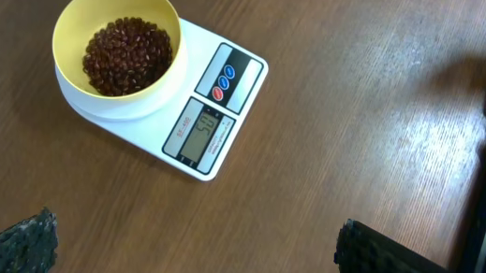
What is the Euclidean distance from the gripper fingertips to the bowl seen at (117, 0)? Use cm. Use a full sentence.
The gap from the gripper tips to the bowl is around 28.1 cm.
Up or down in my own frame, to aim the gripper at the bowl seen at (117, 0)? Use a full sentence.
For pointing at the bowl seen at (117, 0), the required vertical shift in the tool frame is up.
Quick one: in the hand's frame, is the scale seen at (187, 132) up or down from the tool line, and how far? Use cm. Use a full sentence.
The up/down move of the end effector in its own frame that lines it up with the scale seen at (187, 132) is 7.4 cm down.
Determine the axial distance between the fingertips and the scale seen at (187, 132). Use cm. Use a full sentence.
The scale lies ahead of the gripper tips, along the gripper axis, by 21.6 cm.
